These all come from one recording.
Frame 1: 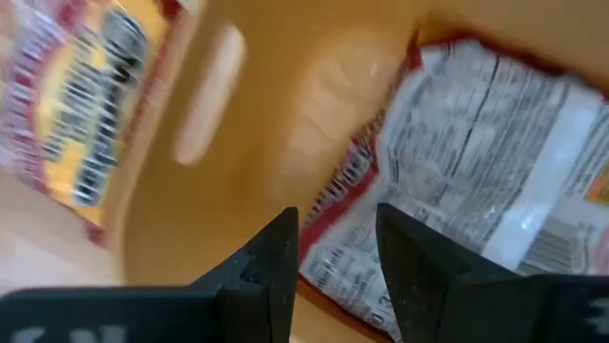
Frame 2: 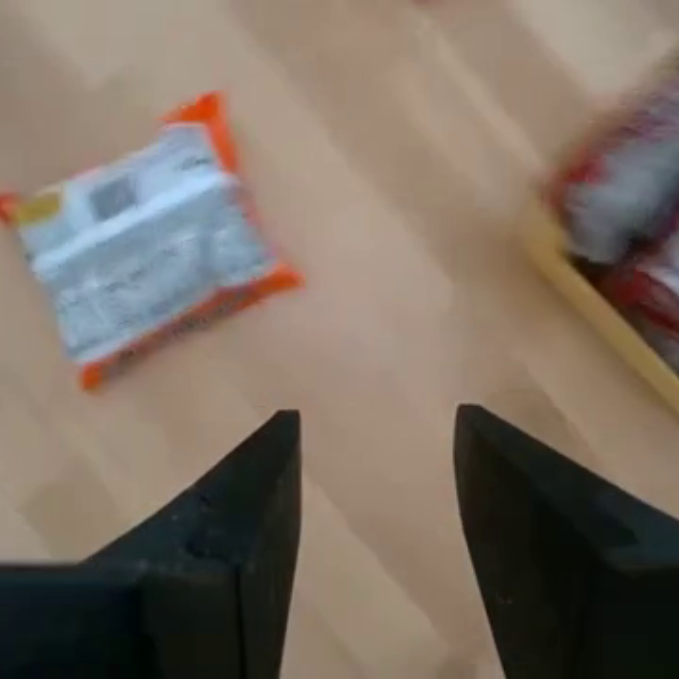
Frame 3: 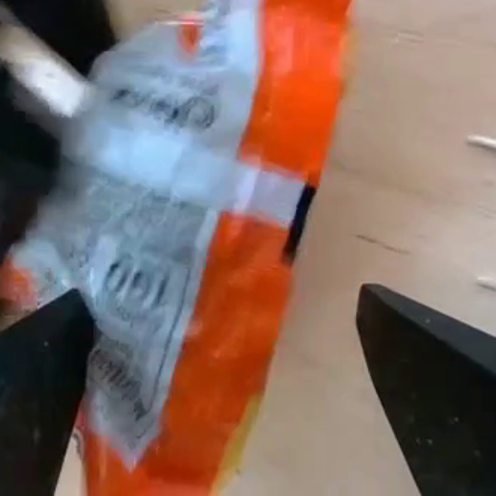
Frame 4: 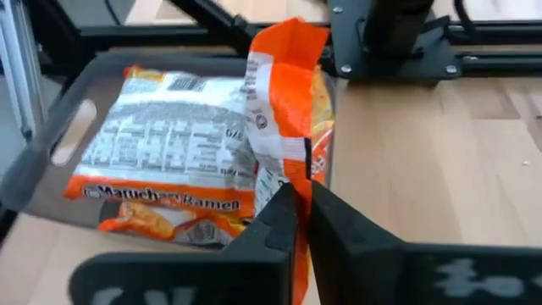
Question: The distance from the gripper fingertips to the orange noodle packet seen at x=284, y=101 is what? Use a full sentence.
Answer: The orange noodle packet seen at x=284, y=101 sits 4 cm from the gripper's fingertips.

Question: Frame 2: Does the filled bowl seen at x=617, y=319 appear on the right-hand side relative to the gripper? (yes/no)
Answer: yes

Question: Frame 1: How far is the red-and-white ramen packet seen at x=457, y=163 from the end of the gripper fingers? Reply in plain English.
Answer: Straight-line range from the fingertips to the red-and-white ramen packet seen at x=457, y=163: 7 cm.

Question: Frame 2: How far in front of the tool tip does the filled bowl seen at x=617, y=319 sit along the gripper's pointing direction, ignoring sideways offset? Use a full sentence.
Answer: The approach-axis offset between the TCP and the filled bowl seen at x=617, y=319 is 22 cm.

